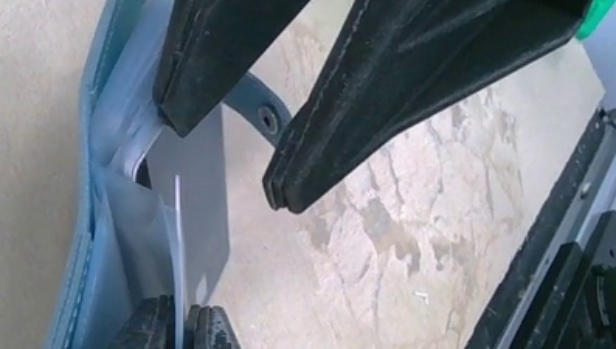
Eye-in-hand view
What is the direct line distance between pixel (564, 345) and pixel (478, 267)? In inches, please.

3.0 inches

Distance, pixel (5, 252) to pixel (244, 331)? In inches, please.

4.0 inches

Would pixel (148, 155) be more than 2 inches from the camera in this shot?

yes

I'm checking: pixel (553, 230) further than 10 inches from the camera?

yes

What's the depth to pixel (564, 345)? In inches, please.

16.7 inches

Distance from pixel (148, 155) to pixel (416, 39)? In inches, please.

2.5 inches

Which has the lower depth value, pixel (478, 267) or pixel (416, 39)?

pixel (416, 39)

